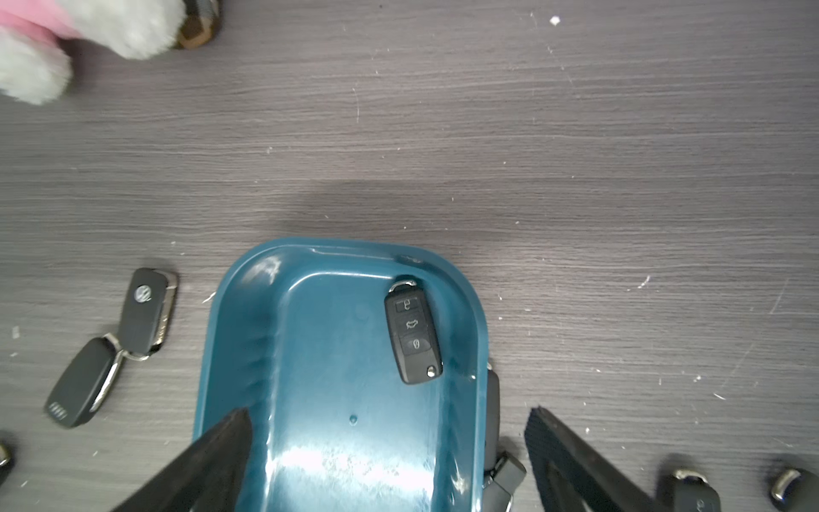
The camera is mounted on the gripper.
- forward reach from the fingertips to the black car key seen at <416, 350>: 9.1 centimetres
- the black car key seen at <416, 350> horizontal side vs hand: right
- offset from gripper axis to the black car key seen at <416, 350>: right: 1.2 centimetres / down: 5.7 centimetres
